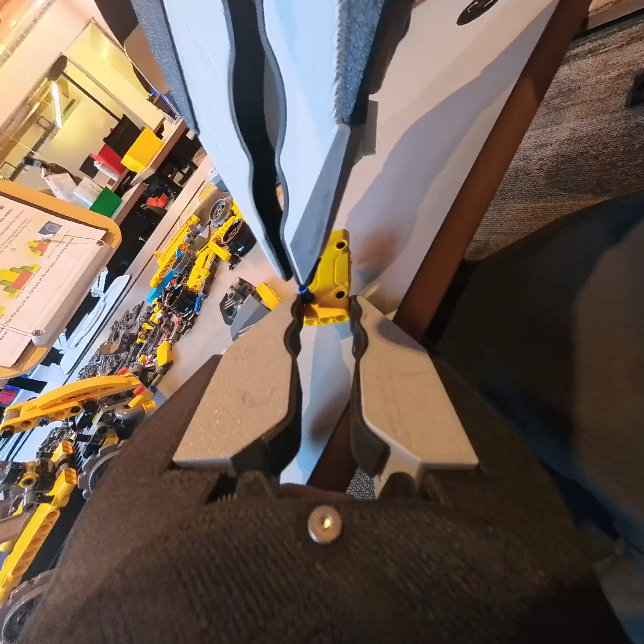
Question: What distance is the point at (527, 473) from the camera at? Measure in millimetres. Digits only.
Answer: 60

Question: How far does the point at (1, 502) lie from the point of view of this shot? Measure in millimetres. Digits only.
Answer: 252

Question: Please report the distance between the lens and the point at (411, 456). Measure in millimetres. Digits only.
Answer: 63

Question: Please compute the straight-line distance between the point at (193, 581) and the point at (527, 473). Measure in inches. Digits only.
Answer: 2.6

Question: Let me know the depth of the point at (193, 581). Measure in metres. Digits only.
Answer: 0.043

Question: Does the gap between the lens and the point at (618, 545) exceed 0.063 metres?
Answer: yes

